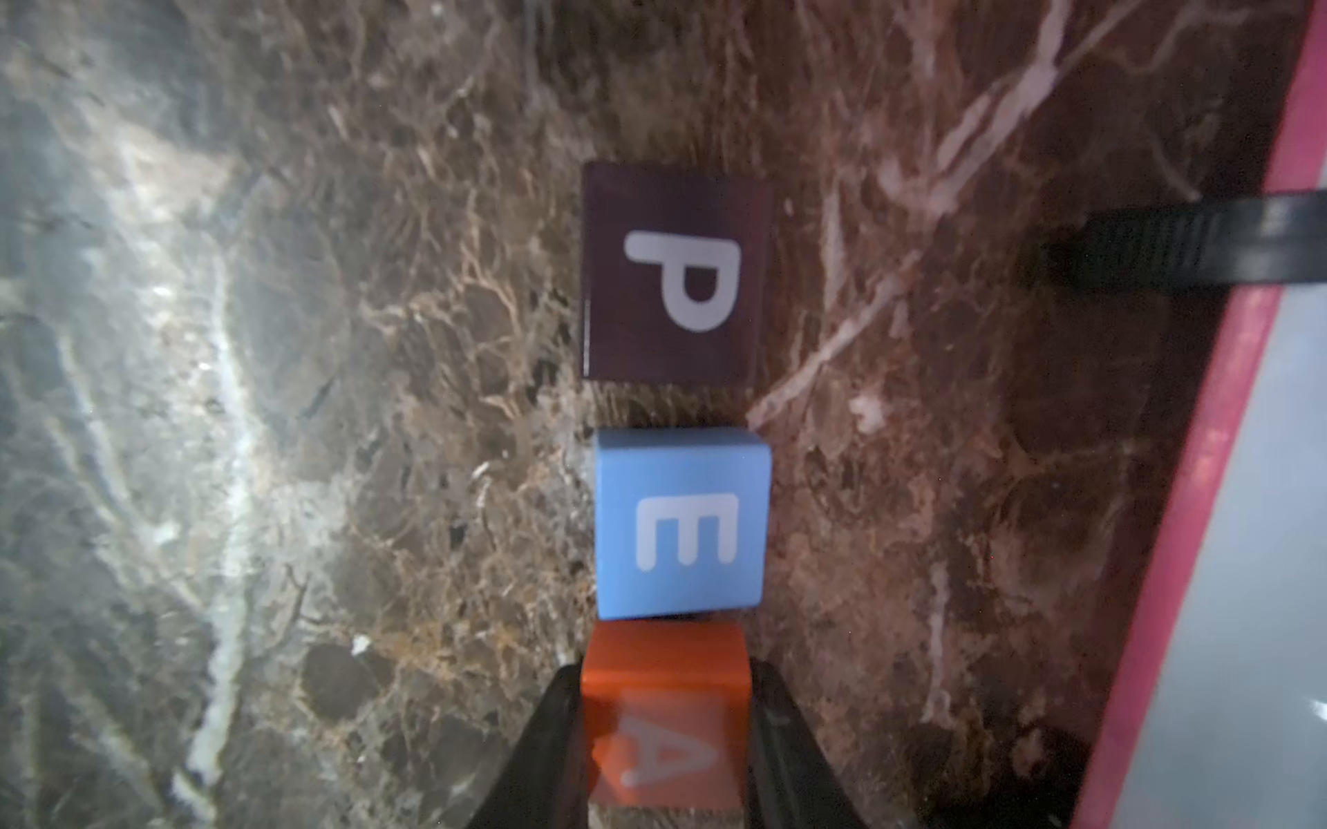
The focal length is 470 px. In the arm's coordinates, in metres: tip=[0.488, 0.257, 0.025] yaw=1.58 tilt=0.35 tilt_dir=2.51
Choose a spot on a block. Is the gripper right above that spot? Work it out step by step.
Block: at (679, 481)
Going straight down, the gripper lands at: (659, 690)
Offset right in the image ≈ 0.001 m
Offset up in the image ≈ 0.044 m
Image right, in the arm's axes = (cos(yaw), sin(yaw)) = (cos(1.58), sin(1.58)) = (-0.009, 1.000)
Image up, in the arm's axes = (-sin(yaw), cos(yaw)) = (-1.000, -0.009)
Move = offset right * image right + offset up * image up = 0.001 * (-0.009, 1.000) + 0.044 * (-1.000, -0.009) = (-0.044, 0.001) m
New position = tip + move = (0.488, 0.257) + (-0.044, 0.001) = (0.444, 0.258) m
Length of the move = sqrt((-0.044)^2 + 0.001^2) = 0.044 m
Lined up (within 0.02 m)? 0.044 >= 0.02, so no
